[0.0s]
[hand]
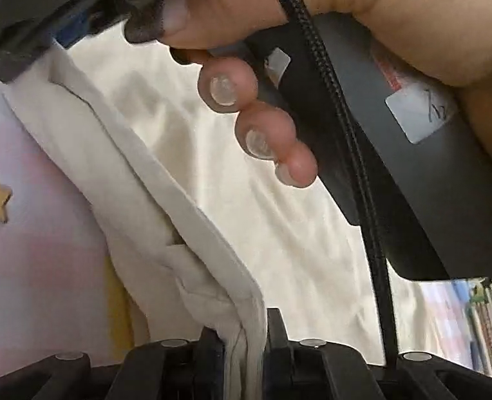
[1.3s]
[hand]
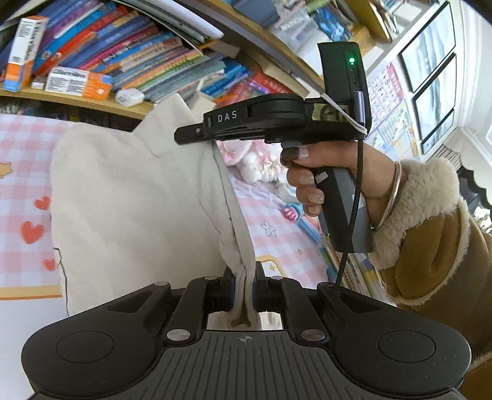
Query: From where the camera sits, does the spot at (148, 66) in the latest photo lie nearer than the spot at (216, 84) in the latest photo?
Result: yes
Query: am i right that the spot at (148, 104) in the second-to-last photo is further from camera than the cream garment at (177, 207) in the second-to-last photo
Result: yes
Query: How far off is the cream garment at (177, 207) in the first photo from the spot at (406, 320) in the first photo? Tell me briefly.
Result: 39.6 cm or so.
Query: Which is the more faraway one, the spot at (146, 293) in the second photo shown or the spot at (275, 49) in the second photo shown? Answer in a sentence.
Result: I think the spot at (275, 49) in the second photo shown.
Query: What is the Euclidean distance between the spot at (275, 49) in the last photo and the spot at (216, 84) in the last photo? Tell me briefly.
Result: Close to 19.6 cm.
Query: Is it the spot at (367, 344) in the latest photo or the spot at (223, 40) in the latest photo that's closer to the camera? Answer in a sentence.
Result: That's the spot at (367, 344) in the latest photo.
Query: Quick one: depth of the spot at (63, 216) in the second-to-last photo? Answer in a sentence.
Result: That's 21.3 cm.
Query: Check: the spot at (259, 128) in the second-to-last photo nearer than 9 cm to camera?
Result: no
